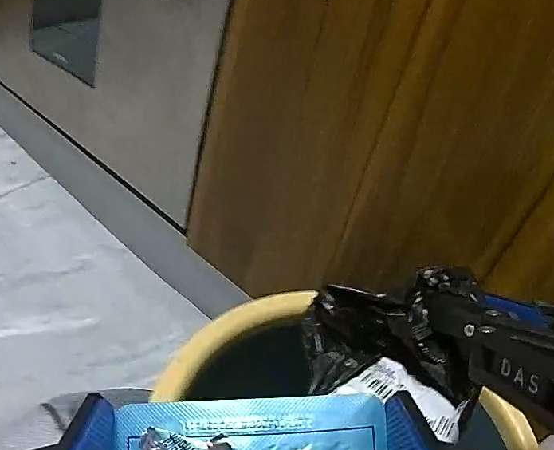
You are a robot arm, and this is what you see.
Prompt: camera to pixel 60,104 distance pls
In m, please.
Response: It's 0.664 m away.

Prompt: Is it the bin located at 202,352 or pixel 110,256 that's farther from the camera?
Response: Pixel 110,256, it's more distant.

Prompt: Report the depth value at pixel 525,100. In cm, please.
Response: Maybe 29.6 cm.

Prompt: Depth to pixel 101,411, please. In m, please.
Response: 0.099 m from the camera.

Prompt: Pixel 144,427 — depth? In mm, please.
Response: Around 106 mm.

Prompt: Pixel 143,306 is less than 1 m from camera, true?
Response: Yes.

